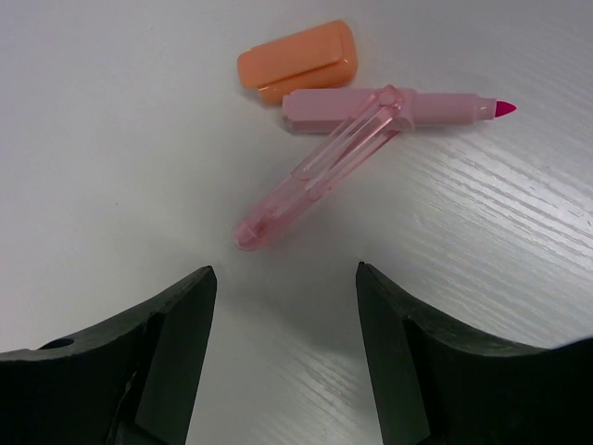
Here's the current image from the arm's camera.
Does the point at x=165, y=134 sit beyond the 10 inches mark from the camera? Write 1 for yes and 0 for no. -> 0
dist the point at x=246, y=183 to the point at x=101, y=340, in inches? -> Estimated: 3.8 inches.
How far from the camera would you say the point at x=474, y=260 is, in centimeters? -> Approximately 13.8 centimeters.
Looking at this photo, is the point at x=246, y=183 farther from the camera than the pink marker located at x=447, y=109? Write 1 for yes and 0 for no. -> 1
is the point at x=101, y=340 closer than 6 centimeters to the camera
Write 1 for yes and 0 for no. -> 0
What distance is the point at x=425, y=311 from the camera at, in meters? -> It's 0.094 meters away.
